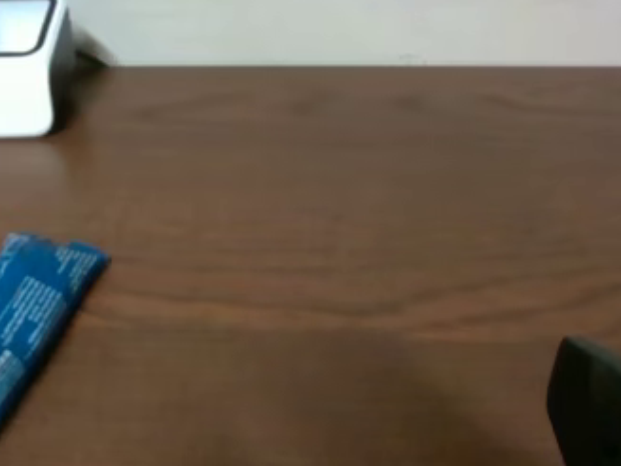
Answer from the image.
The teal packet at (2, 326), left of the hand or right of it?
Left.
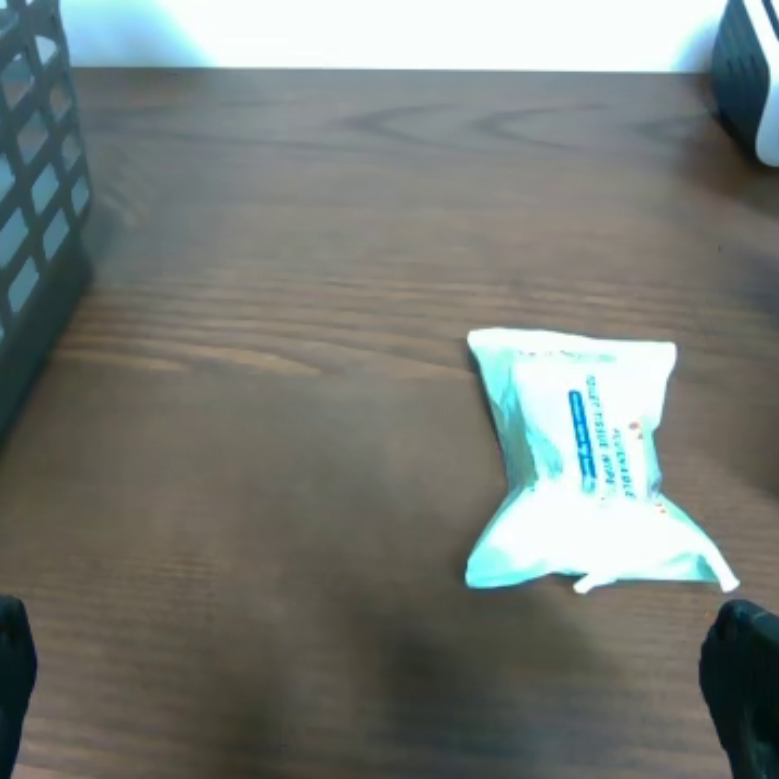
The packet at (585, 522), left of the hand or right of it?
Right.
